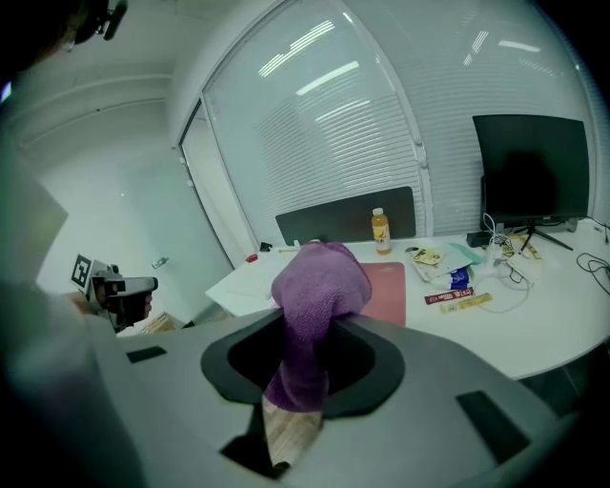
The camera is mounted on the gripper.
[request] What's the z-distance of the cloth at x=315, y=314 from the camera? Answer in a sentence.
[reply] Measured from the camera, the cloth at x=315, y=314 is 89 millimeters away.
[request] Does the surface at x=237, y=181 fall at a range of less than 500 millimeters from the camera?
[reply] no
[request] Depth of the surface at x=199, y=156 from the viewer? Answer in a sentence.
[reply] The camera's distance to the surface at x=199, y=156 comes out to 1497 millimeters.
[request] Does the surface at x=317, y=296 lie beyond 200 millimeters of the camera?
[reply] no
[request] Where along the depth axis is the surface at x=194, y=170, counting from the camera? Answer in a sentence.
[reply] From where the picture was taken, the surface at x=194, y=170 is about 1526 millimeters away.
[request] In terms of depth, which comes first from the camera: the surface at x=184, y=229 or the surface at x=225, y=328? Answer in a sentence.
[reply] The nearer to the camera, of the surface at x=184, y=229 and the surface at x=225, y=328, is the surface at x=225, y=328.
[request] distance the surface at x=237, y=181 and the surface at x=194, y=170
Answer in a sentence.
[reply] The distance separating the surface at x=237, y=181 and the surface at x=194, y=170 is roughly 1179 millimeters.
